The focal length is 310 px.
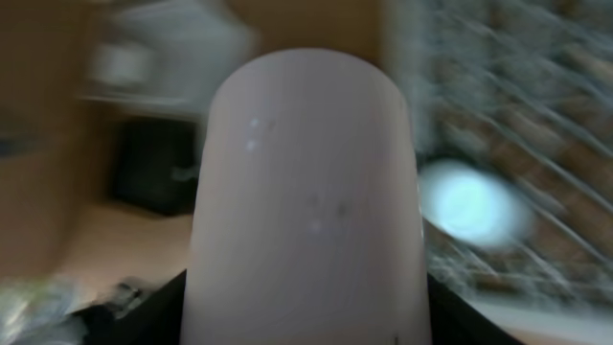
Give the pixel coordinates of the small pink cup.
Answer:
[306, 192]

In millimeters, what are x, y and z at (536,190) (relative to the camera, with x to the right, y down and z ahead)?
(235, 19, 311)

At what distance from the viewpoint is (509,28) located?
0.34 m

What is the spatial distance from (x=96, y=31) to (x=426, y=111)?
0.92m

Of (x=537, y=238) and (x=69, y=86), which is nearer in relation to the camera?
(x=537, y=238)

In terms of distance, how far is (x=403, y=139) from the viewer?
88 millimetres

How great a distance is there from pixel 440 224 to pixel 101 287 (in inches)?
29.68

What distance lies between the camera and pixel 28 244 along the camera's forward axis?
793mm

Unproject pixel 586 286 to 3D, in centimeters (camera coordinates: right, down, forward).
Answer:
(25.3, 10.2, 27.6)

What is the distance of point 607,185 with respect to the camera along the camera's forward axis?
0.928 ft

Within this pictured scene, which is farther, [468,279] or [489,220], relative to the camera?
[468,279]

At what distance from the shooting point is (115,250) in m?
0.70

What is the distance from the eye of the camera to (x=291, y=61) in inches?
3.26

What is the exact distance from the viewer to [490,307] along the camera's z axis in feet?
1.02

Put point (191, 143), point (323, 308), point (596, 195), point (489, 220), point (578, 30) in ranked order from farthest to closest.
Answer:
point (191, 143), point (578, 30), point (596, 195), point (489, 220), point (323, 308)

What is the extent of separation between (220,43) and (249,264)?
64.7cm

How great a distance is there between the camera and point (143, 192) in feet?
2.18
